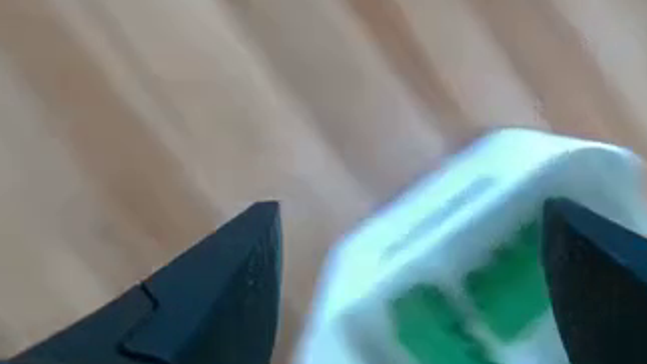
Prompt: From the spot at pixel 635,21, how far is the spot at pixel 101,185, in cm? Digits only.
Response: 25.4

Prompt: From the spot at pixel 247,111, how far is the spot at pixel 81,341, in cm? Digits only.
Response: 23.3

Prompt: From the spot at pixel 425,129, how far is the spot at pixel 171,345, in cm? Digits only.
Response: 24.3

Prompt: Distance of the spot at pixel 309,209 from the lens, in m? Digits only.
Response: 0.306

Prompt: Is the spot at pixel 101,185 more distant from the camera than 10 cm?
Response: Yep.

